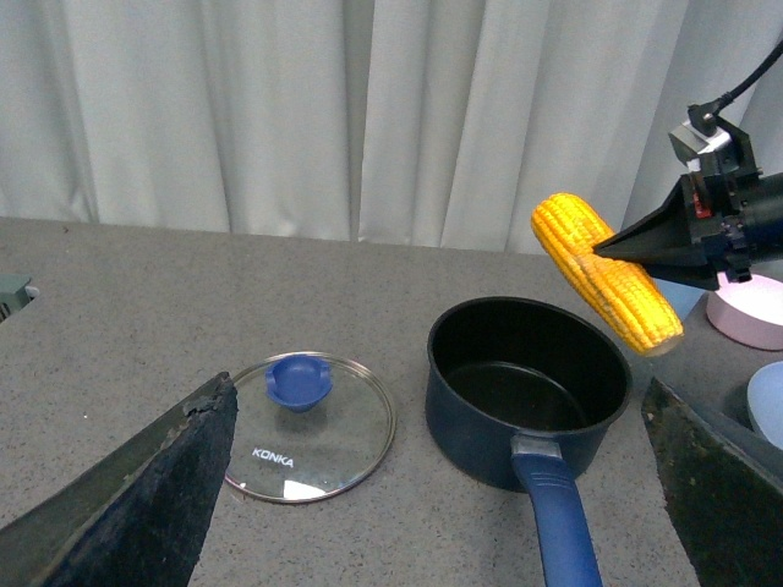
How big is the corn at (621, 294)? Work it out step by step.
True size ≈ 14.2 cm
Edge pixels: (546, 201), (666, 350)
Size in pixels = sqrt((666 - 546)^2 + (350 - 201)^2) = 191 px
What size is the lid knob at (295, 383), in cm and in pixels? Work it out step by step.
True size ≈ 5.3 cm
Edge pixels: (267, 383), (330, 383)
Size in pixels = 330 - 267 = 63 px
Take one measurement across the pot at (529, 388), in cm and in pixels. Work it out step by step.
True size ≈ 13.3 cm
Edge pixels: (429, 426), (595, 451)
Size in pixels = sqrt((595 - 429)^2 + (451 - 426)^2) = 168 px
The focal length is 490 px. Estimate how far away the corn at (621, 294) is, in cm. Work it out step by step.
Depth = focal length * true size / size in pixels = 490 * 14.2 / 191 = 36.4 cm
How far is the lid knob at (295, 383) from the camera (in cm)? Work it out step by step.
Depth = focal length * true size / size in pixels = 490 * 5.3 / 63 = 41.2 cm
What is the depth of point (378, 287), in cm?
63.9
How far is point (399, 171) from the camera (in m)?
0.665
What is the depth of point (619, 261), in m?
0.348
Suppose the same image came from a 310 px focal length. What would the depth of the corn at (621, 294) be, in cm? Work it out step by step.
Depth = focal length * true size / size in pixels = 310 * 14.2 / 191 = 23.0 cm
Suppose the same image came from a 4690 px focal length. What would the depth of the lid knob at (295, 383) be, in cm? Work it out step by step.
Depth = focal length * true size / size in pixels = 4690 * 5.3 / 63 = 394.6 cm
